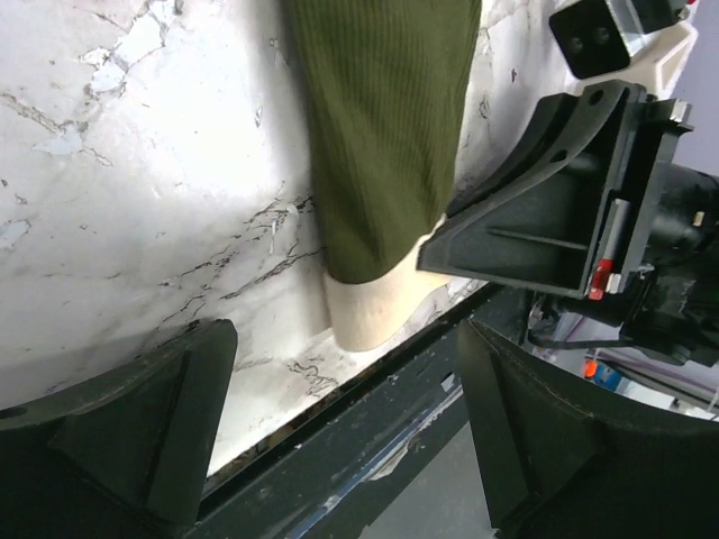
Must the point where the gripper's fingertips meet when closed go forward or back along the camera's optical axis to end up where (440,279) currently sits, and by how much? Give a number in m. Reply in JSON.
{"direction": "forward", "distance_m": 0.072}

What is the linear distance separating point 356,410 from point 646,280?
1.031 feet

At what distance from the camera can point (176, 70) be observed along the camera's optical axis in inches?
4.42

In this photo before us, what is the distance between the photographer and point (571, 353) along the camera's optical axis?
65.9 centimetres

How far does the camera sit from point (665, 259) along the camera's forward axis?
0.238 meters

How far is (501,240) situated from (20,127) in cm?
18.2

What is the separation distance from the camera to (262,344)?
0.170 meters

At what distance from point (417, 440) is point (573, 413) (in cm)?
25.6

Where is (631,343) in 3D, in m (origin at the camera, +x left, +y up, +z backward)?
(-0.247, -0.063, -0.401)

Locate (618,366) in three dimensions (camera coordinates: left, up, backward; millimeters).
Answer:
(-438, -157, -748)

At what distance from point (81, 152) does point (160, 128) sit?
0.065 feet

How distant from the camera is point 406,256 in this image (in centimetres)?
19.1

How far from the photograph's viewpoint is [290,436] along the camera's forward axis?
212mm

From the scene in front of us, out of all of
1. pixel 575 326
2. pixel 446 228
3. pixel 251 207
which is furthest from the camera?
pixel 575 326

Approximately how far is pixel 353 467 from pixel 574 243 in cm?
17.9

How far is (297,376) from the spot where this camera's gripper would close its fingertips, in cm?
5.6

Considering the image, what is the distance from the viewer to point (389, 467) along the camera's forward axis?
0.951 ft

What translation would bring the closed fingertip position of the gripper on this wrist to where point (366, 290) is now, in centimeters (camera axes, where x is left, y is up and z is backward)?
(-0.8, 1.3, -3.3)

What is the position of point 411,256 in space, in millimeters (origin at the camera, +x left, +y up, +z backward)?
(-21, 8, -195)

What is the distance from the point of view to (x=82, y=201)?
0.349 feet

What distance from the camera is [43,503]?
62 millimetres

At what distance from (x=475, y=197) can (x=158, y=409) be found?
0.180 m

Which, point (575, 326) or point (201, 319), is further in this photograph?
point (575, 326)

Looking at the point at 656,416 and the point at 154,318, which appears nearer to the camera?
the point at 656,416

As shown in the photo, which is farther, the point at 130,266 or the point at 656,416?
the point at 130,266

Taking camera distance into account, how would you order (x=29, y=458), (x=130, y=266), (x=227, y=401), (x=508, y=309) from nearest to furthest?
(x=29, y=458), (x=130, y=266), (x=227, y=401), (x=508, y=309)

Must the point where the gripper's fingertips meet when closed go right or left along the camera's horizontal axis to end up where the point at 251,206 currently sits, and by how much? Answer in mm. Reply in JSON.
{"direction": "left", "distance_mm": 30}
